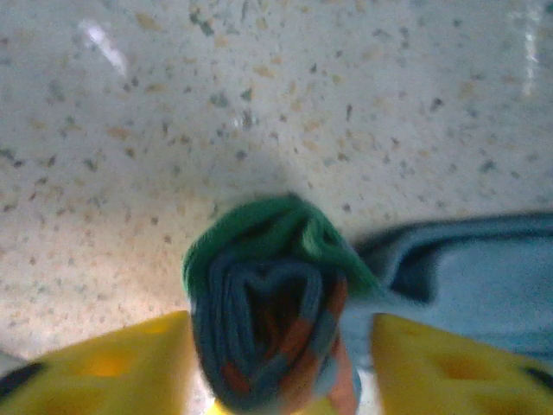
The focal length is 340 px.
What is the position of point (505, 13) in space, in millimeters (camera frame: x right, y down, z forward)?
(46, -39, 67)

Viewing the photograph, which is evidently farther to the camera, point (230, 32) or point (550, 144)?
point (550, 144)

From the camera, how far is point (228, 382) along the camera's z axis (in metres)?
0.09

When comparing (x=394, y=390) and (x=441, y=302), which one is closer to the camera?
(x=394, y=390)

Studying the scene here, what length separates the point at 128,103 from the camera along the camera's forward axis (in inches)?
2.89

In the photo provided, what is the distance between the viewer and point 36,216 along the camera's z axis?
0.303 ft

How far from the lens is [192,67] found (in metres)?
0.07

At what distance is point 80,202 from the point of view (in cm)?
9.0

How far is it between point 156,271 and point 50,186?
0.04 meters

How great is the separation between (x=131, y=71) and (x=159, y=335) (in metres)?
0.06

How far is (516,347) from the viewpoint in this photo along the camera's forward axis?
0.454 feet

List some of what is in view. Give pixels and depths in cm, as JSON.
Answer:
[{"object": "blue-grey sock", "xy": [259, 286], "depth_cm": 9.3}]

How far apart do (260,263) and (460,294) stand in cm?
7.3

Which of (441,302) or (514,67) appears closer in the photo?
(514,67)

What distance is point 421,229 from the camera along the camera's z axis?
0.348 ft

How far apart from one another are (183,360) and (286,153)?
0.185 ft

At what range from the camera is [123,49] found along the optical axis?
0.07 metres

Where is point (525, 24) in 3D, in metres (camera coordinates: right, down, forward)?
(0.051, -0.037, 0.068)
